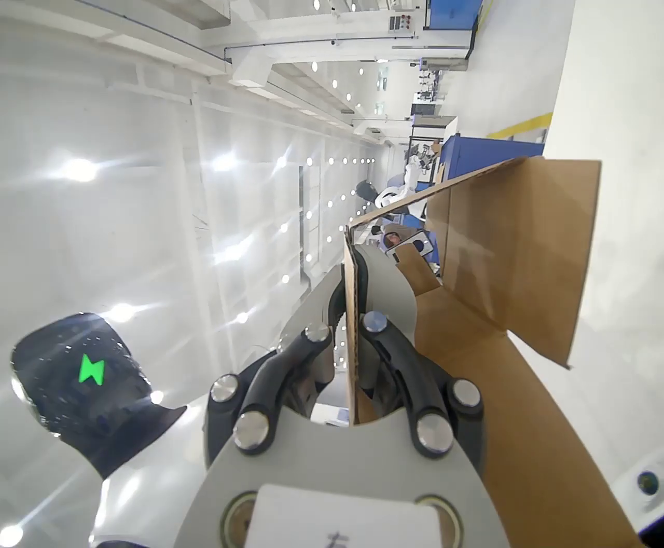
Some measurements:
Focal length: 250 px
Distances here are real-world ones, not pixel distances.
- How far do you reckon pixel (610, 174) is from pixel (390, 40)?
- 6.05 meters
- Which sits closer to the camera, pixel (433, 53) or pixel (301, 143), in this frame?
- Pixel (433, 53)
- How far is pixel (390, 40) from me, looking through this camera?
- 4.67 meters
